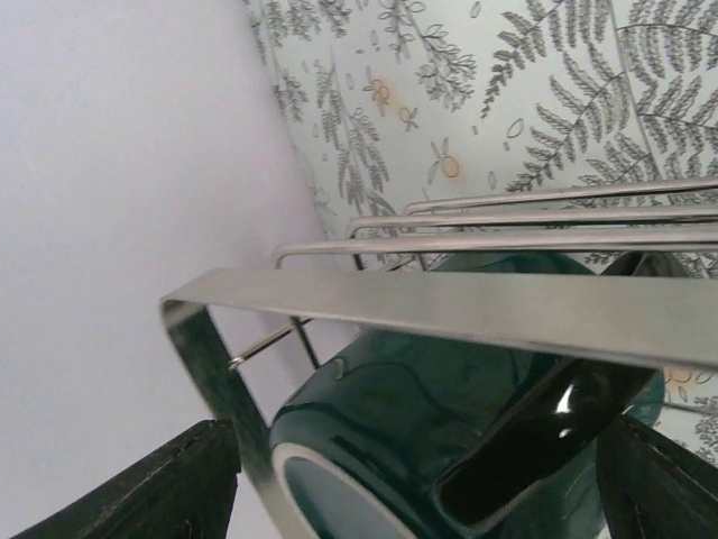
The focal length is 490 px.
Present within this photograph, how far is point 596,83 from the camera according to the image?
136 millimetres

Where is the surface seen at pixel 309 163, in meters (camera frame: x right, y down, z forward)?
(-0.025, -0.054, 0.251)

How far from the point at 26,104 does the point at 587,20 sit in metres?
0.188

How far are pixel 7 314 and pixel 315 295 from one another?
151 millimetres

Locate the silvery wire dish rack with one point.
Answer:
(601, 310)

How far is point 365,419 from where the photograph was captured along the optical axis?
0.111 metres

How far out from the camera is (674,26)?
0.116 metres

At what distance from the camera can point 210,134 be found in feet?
0.741

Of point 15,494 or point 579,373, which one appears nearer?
point 579,373

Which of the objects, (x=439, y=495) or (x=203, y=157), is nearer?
(x=439, y=495)

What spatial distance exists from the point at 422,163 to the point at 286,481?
0.420 feet

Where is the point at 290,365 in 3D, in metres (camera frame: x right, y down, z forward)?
(-0.036, 0.051, 0.266)

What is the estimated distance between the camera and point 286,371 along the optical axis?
26.4 cm

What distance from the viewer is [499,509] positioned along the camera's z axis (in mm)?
87

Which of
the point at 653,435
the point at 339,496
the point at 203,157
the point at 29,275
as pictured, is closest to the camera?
the point at 653,435

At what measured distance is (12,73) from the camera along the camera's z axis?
0.178m

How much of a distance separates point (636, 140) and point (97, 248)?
0.646 ft

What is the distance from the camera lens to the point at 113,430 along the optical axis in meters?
0.208
